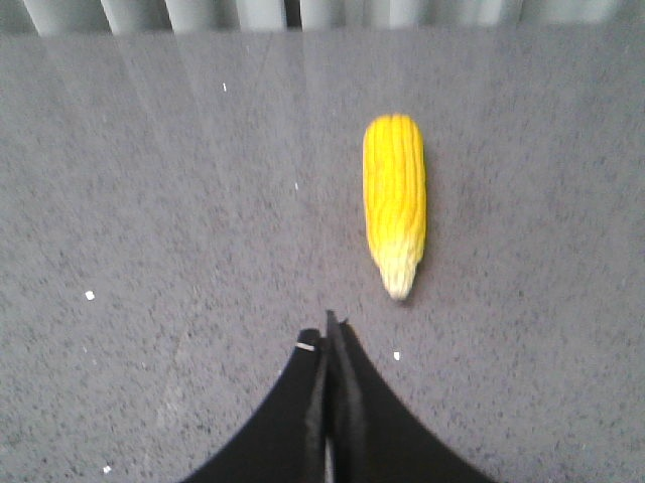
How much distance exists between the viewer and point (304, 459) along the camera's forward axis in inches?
2.58

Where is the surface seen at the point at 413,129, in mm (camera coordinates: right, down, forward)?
(80, -86, 424)

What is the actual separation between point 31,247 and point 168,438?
21.2 cm

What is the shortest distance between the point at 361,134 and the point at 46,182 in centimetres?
29.9

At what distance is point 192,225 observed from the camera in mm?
418

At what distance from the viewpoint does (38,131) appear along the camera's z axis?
52.1cm

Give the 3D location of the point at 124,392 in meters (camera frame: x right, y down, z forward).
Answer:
(-0.125, 0.105, 0.322)

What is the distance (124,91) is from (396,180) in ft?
1.176

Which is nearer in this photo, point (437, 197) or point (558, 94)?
point (437, 197)

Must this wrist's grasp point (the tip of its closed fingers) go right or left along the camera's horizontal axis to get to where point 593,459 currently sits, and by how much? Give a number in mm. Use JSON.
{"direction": "right", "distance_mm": 151}

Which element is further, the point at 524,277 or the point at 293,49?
the point at 293,49

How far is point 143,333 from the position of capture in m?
0.350

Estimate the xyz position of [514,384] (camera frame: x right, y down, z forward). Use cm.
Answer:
(12.2, 9.7, 31.2)

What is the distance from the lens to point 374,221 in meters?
0.360

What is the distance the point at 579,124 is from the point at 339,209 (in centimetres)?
25.5

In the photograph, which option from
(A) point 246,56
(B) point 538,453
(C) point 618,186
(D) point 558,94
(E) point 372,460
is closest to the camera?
(E) point 372,460

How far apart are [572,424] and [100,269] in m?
0.345

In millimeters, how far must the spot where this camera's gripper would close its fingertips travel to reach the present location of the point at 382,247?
233

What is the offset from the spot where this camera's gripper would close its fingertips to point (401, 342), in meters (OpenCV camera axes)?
(0.052, 0.044, 0.219)

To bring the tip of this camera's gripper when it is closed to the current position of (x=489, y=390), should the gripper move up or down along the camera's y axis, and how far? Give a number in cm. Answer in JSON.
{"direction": "down", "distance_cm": 6.8}

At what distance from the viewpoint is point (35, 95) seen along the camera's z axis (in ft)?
1.876

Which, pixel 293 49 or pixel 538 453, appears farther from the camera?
pixel 293 49

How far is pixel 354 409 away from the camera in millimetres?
79

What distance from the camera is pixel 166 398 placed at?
31.8 centimetres

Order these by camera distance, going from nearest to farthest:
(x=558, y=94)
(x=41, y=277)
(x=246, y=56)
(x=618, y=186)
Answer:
1. (x=41, y=277)
2. (x=618, y=186)
3. (x=558, y=94)
4. (x=246, y=56)

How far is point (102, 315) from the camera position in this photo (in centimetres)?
36.2

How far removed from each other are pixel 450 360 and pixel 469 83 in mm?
335
